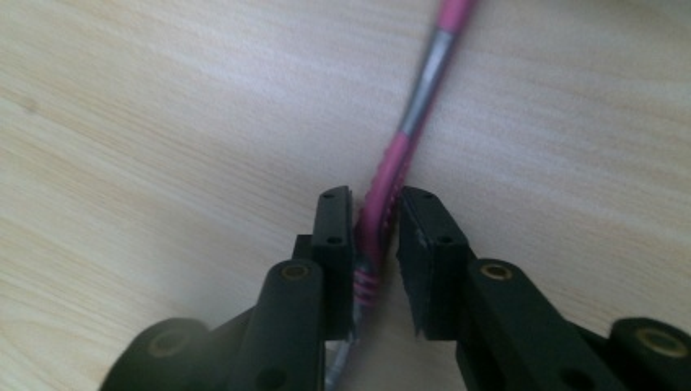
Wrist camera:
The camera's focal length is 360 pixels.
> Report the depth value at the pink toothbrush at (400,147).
Looks like 11.1cm.
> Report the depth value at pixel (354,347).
Looks like 11.7cm.
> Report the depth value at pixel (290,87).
Looks like 11.7cm.
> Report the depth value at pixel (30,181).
Looks like 13.0cm.
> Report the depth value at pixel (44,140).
Looks like 12.8cm.
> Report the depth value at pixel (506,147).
Looks like 11.0cm.
